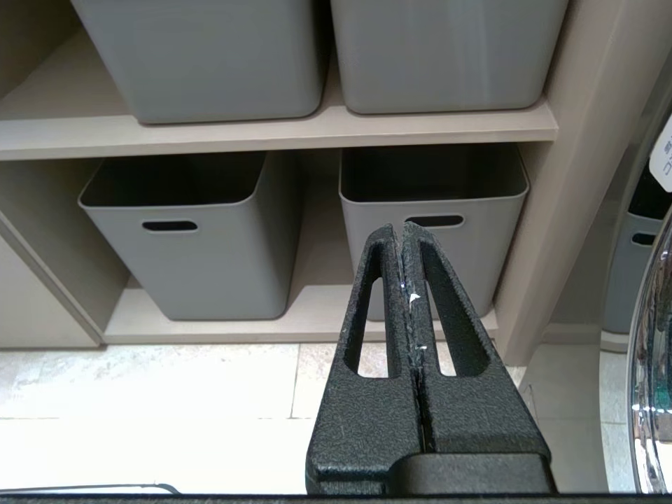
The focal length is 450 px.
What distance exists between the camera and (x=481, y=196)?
787mm

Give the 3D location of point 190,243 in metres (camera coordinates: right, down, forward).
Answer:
(-0.216, -0.013, 0.688)

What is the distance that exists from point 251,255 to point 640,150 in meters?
0.526

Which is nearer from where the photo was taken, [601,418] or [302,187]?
[601,418]

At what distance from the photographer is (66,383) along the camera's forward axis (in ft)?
2.776

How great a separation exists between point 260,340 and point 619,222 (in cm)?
64.7

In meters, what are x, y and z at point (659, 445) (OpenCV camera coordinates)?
(0.241, 0.144, 0.321)

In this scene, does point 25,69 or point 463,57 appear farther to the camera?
point 25,69

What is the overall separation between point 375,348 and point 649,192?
582 mm

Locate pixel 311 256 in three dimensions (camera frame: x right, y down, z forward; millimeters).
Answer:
(-49, 9, 953)

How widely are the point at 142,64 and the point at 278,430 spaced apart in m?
0.567

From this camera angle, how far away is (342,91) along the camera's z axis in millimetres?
580

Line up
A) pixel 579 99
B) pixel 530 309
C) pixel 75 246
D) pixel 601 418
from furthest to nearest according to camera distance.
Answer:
1. pixel 75 246
2. pixel 530 309
3. pixel 579 99
4. pixel 601 418

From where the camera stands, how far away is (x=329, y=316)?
2.798 ft

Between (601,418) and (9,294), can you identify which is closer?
(601,418)

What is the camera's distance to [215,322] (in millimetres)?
863

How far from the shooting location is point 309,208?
3.443 feet

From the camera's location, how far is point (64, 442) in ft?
2.527

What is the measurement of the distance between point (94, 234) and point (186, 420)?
0.368 m

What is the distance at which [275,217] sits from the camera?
757 mm

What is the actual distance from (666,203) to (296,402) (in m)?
0.630

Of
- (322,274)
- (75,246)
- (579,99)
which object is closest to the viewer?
(579,99)

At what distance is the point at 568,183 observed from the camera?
1.613 ft
